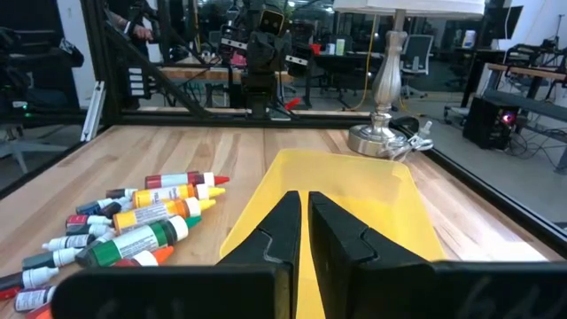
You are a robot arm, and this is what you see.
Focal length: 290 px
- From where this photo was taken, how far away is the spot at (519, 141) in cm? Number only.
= 304.2
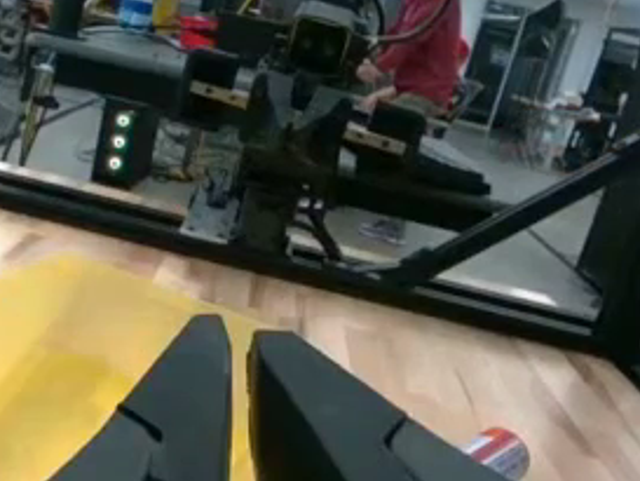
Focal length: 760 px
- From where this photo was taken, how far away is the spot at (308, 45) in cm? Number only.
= 55.7
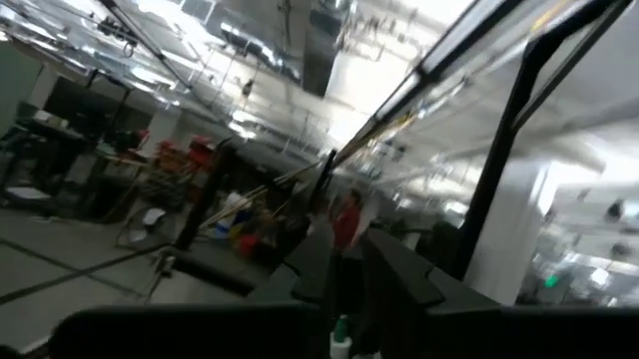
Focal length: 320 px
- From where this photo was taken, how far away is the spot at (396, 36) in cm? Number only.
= 218.6
